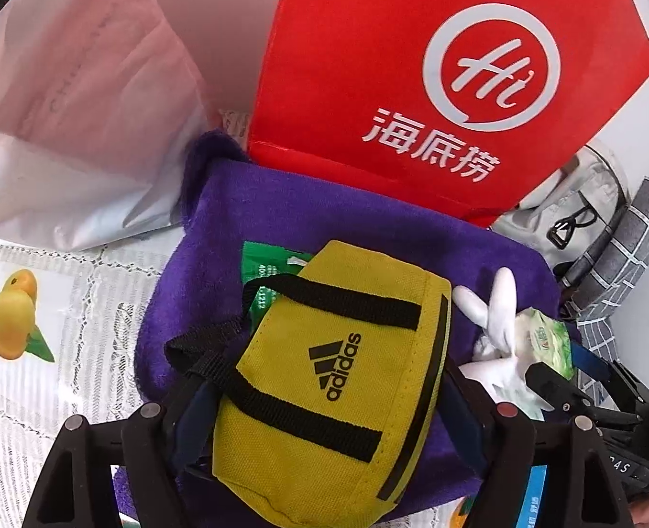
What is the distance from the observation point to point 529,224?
0.253 meters

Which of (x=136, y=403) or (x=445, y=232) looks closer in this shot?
(x=136, y=403)

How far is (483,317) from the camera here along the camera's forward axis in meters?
0.197

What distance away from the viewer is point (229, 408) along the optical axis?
90 millimetres

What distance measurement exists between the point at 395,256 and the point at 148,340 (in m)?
0.172

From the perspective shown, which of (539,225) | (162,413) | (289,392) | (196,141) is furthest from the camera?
(539,225)

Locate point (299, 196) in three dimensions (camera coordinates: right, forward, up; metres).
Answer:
(-0.016, 0.186, 0.044)

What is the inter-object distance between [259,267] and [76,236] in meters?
0.116

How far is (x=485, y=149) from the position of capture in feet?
0.525

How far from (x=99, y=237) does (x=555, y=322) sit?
1.075ft

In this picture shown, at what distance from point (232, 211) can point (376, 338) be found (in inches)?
4.58

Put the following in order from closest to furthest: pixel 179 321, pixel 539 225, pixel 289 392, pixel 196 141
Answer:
1. pixel 289 392
2. pixel 179 321
3. pixel 196 141
4. pixel 539 225

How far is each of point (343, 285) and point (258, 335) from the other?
0.038 m

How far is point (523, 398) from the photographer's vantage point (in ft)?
0.518

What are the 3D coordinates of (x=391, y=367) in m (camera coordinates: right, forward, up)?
(0.023, 0.093, -0.035)

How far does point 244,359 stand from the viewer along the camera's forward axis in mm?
100

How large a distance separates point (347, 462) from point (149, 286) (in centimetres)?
15.1

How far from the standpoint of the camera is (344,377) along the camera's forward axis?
0.093 m

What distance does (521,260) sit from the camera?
249 millimetres

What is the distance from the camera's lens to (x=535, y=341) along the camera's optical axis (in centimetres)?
16.5

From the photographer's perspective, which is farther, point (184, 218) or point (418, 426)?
point (184, 218)

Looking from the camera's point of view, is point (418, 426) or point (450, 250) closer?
point (418, 426)

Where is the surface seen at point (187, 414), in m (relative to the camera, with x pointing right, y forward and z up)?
(-0.039, 0.069, -0.042)
